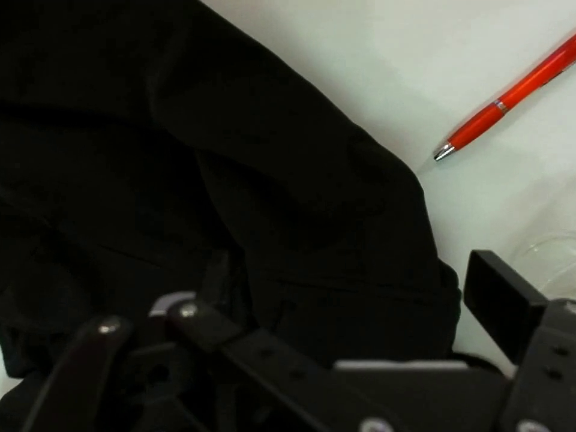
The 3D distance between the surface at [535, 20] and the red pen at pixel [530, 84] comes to 4 centimetres.
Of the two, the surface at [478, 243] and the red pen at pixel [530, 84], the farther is the surface at [478, 243].
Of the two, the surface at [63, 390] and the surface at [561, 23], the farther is the surface at [561, 23].
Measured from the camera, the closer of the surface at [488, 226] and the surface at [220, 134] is the surface at [220, 134].
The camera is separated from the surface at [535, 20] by 30 centimetres.
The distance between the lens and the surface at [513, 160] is 33 centimetres.
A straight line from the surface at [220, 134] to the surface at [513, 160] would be 21 centimetres long.
